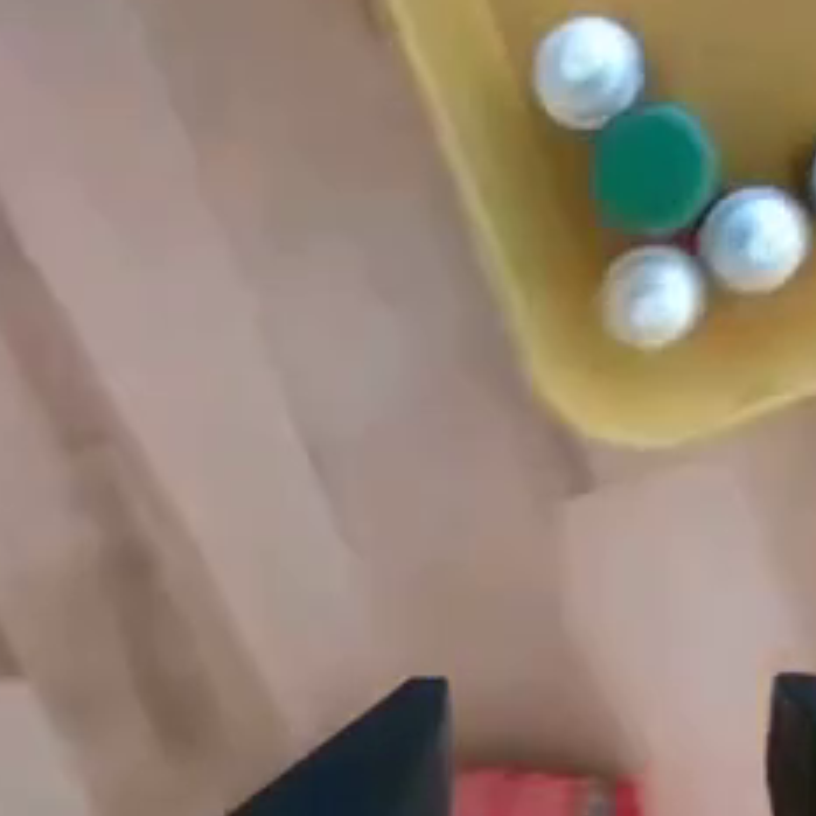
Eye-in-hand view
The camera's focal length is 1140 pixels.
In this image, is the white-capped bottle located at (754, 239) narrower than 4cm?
yes
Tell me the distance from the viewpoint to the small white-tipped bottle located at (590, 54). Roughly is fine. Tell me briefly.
18cm.
